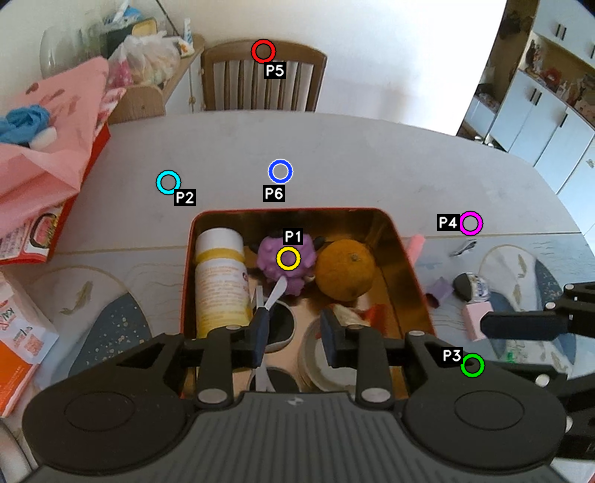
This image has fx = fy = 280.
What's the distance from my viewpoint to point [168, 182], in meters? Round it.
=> About 0.34 metres.
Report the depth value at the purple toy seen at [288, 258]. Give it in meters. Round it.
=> About 0.23 metres.
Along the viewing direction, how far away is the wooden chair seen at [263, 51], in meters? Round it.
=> About 0.81 metres.
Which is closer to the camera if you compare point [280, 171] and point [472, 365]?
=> Point [472, 365].
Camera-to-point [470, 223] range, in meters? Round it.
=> About 0.36 metres.
